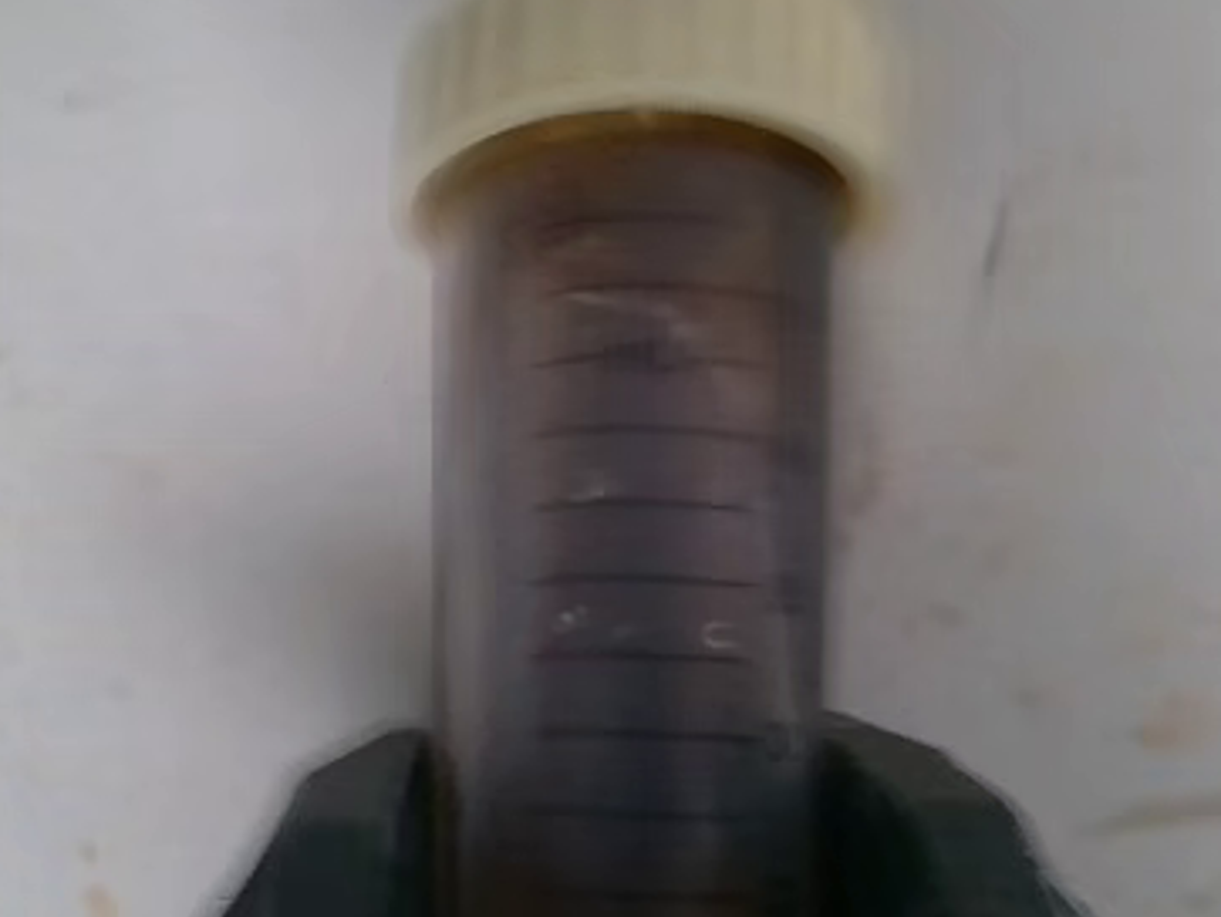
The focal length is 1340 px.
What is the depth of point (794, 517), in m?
0.086
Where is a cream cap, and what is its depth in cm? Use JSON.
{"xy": [666, 21], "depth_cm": 8.3}
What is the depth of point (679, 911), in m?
0.078
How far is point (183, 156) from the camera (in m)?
0.119
